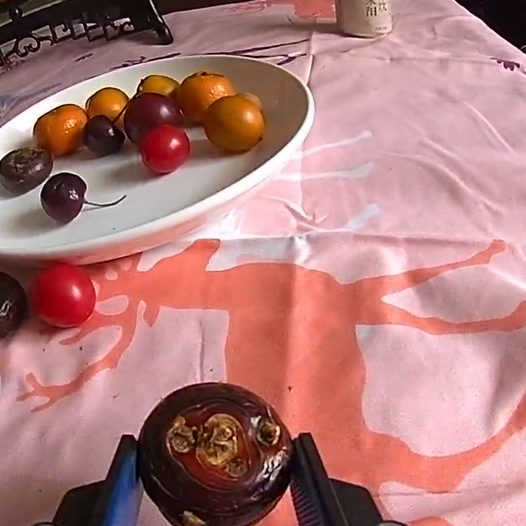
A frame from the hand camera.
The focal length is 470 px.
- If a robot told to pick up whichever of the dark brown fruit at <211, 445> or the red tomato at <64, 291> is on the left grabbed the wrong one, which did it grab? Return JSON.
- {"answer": "the dark brown fruit"}
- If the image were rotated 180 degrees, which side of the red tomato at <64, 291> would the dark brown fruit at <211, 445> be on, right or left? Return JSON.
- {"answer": "left"}
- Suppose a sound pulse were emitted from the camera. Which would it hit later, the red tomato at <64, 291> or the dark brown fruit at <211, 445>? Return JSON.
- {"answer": "the red tomato"}
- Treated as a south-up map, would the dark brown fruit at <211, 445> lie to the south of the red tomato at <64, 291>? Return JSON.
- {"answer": "no"}
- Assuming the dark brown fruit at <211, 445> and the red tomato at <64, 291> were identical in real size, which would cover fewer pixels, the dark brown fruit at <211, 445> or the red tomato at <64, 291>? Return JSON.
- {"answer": "the red tomato"}
